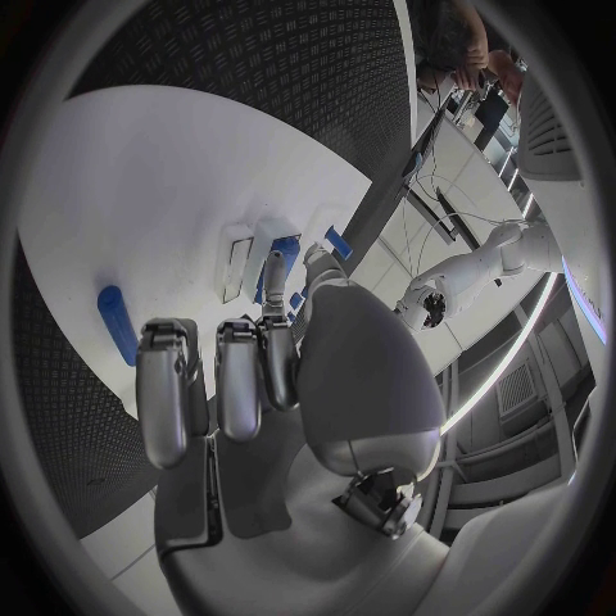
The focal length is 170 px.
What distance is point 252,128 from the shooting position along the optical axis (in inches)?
2.90

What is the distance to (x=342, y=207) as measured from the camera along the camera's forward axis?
0.786ft

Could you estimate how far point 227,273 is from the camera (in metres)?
0.122

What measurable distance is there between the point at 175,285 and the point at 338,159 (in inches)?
6.99

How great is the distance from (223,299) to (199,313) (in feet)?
0.090

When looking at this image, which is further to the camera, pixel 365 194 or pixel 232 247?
pixel 365 194

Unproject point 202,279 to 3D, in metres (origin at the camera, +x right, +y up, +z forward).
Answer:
(-0.077, 0.018, 0.118)

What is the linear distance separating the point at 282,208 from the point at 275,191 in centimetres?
2.1

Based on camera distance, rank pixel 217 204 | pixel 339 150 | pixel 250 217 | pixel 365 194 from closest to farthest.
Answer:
pixel 217 204 < pixel 250 217 < pixel 339 150 < pixel 365 194

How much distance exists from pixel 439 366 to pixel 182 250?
1.773 m

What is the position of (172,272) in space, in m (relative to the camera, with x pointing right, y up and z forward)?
(-0.083, 0.018, 0.091)

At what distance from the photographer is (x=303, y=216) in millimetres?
175

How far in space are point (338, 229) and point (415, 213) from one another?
141.5cm

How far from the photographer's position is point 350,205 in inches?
10.47

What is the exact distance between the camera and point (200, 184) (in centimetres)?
7.3

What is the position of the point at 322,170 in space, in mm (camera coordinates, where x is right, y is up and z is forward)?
(20, 108, 147)

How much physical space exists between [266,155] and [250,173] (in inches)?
0.56

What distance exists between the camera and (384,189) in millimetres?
408

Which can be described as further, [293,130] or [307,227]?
[307,227]

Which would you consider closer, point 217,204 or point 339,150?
point 217,204

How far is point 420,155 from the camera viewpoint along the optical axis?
0.403m

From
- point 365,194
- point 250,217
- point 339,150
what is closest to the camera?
point 250,217

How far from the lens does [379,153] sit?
0.221m
